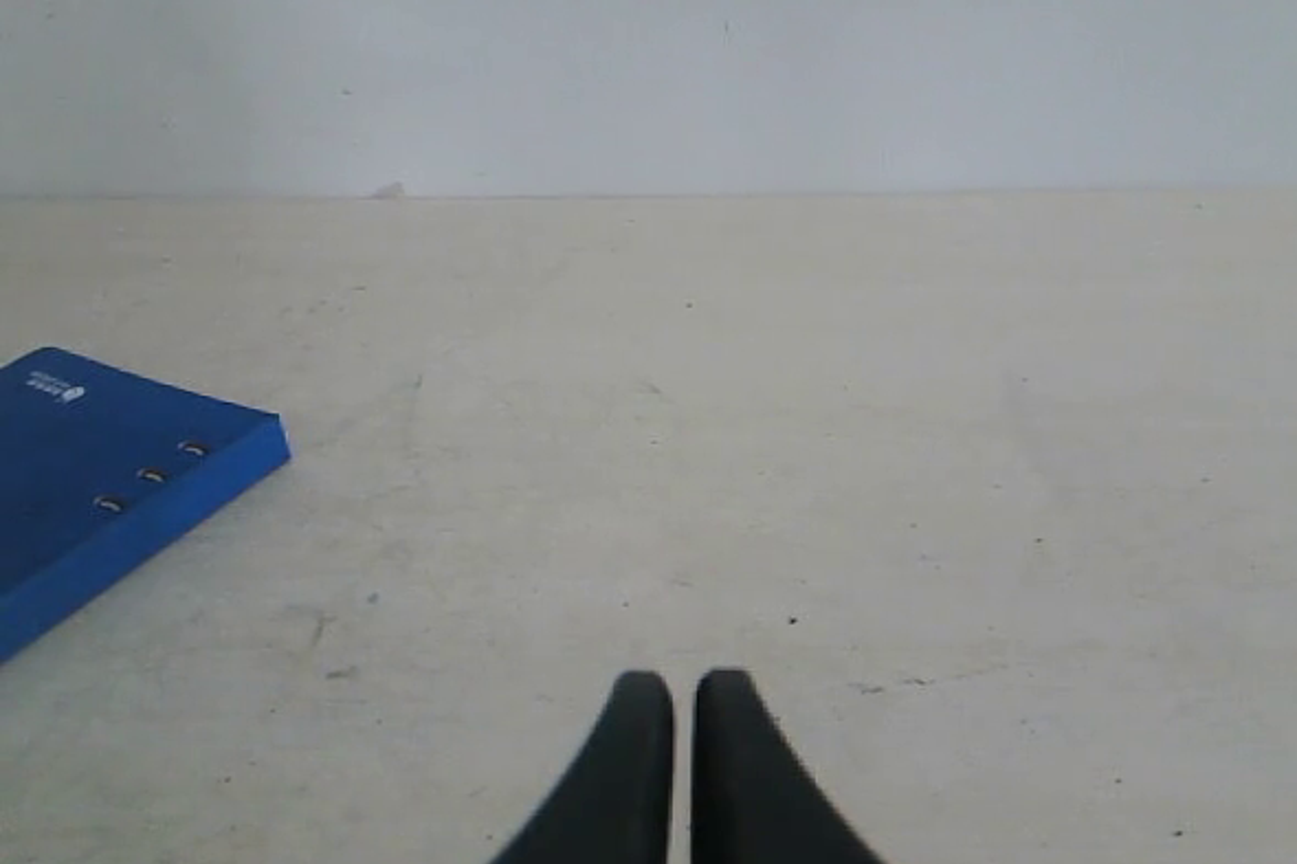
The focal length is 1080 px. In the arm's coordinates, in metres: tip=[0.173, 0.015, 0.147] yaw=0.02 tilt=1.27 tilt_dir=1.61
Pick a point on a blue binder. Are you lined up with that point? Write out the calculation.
Blue binder: at (104, 497)
Spot straight below the gripper: below the image
Error right in the image ≈ -0.217 m
Error up in the image ≈ 0.223 m
Image right, in the arm's axes = (cos(yaw), sin(yaw)) = (cos(0.02), sin(0.02)) = (1.000, 0.020)
Image up, in the arm's axes = (-sin(yaw), cos(yaw)) = (-0.020, 1.000)
Move = error right × image right + error up × image up = -0.217 × (1.000, 0.020) + 0.223 × (-0.020, 1.000) = (-0.221, 0.219) m
New position = tip + move = (0.173, 0.015) + (-0.221, 0.219) = (-0.048, 0.234) m
Length of the move = √((-0.221)² + 0.219²) = 0.311 m
Lined up (within 0.02 m)? 0.311 ≥ 0.02, so no
